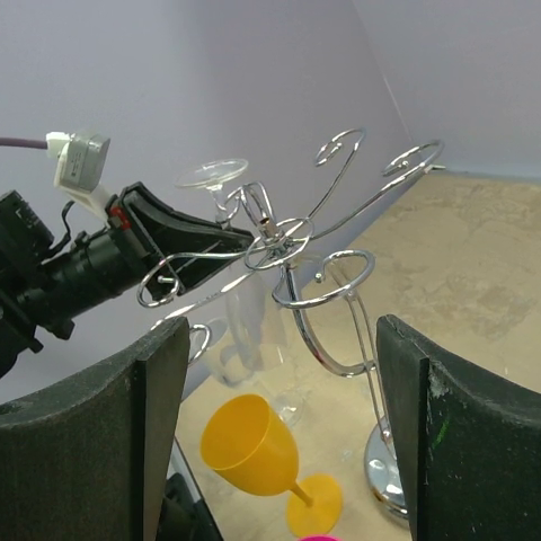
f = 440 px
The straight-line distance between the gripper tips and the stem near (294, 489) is 0.389 m.
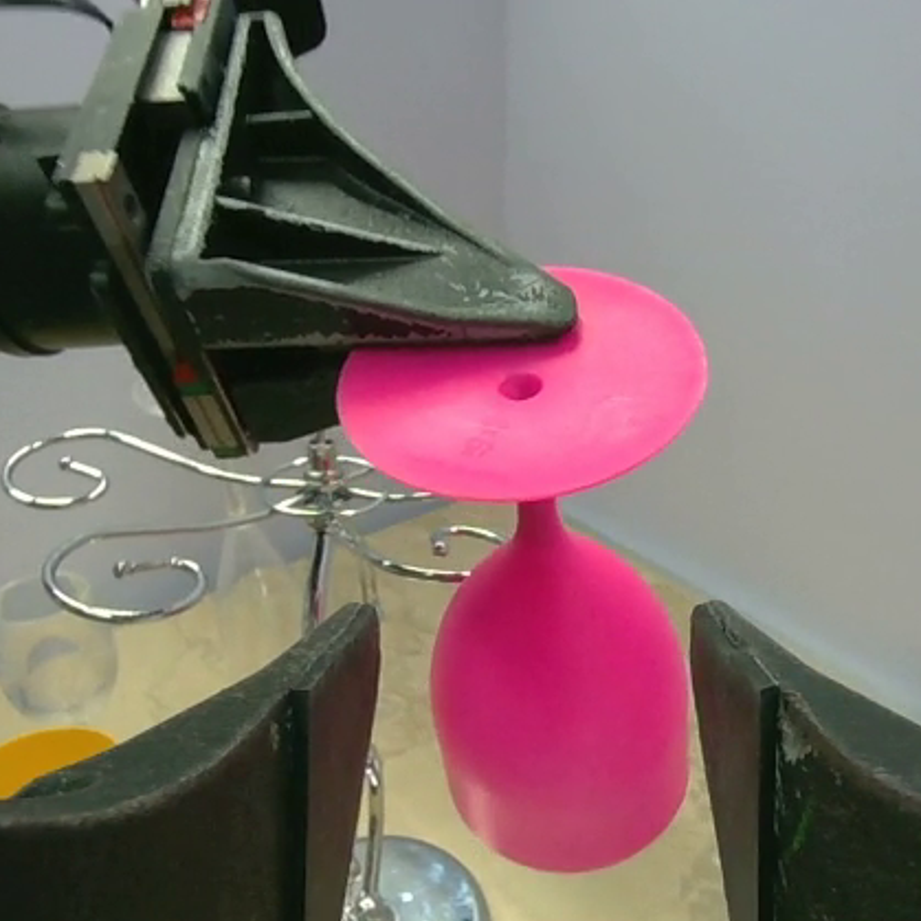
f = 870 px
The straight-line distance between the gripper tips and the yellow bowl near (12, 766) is 0.415 m.
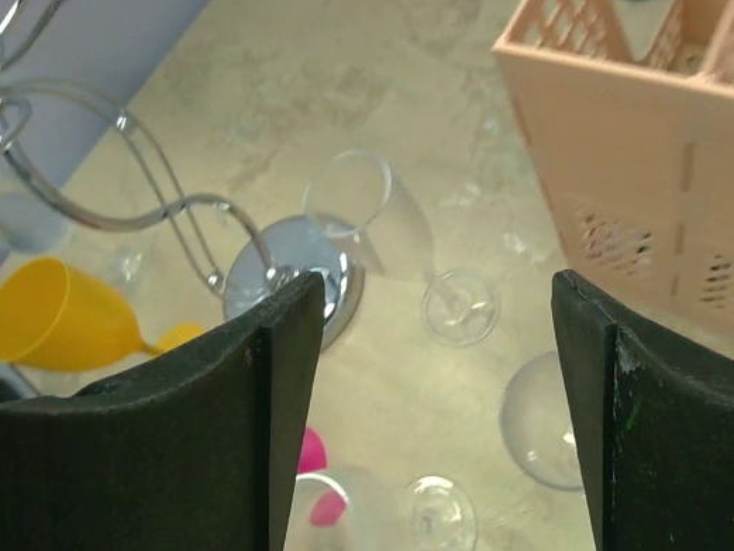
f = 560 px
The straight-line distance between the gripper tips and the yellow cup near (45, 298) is 0.441 m.
